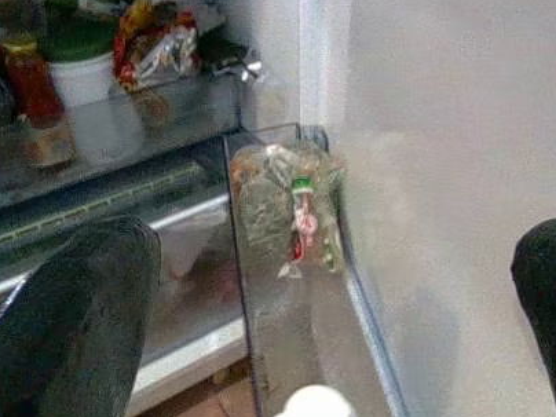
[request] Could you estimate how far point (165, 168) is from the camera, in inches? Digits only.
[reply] 29.7
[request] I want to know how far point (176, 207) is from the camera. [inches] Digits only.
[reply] 27.5
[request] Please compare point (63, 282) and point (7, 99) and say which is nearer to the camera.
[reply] point (63, 282)
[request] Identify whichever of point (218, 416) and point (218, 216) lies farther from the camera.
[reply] point (218, 416)
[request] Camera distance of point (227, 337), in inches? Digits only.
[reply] 33.5
